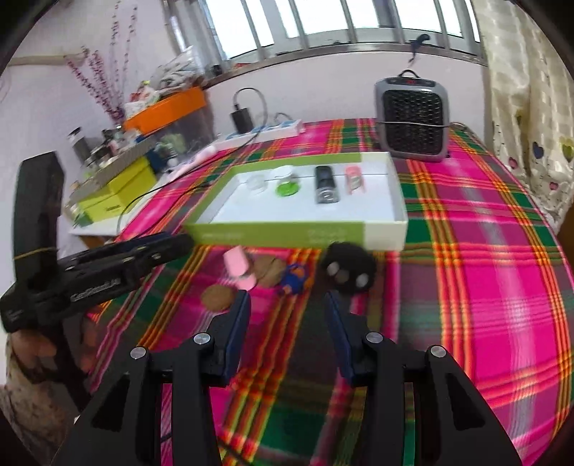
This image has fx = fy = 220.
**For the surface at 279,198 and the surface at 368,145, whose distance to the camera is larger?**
the surface at 368,145

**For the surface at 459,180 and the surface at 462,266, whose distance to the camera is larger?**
the surface at 459,180

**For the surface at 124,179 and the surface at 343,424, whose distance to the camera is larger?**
the surface at 124,179

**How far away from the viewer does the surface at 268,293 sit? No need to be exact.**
191mm

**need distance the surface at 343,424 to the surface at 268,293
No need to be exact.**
125mm

